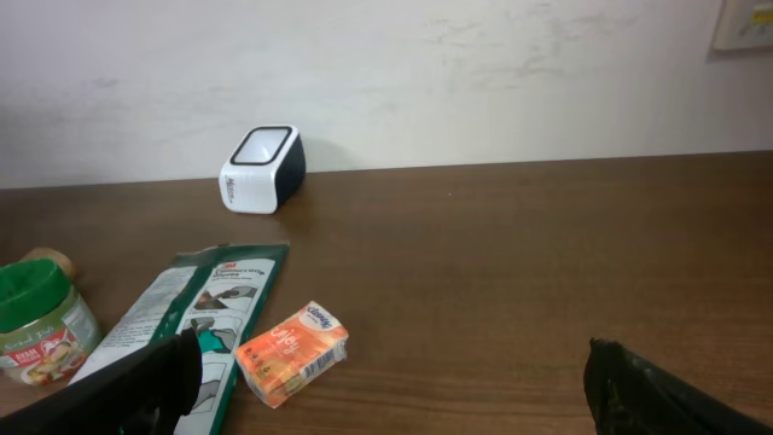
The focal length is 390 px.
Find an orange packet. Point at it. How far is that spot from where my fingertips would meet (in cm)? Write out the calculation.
Where the fingertips would meet: pixel (382, 360), depth ≈ 9.5 cm
Orange packet: pixel (283, 358), depth ≈ 28.2 cm
Ahead = object depth - fingertip depth = 28.2 - 9.5 = 18.7 cm
Right of the fingertips ≈ -7.2 cm
Down from the fingertips ≈ 6.8 cm
Distance = √(ahead² + right² + down²) = √(18.7² + (-7.2)² + 6.8²) = 21.2 cm
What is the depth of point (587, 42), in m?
0.51
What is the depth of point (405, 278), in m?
0.39
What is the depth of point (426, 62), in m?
0.55
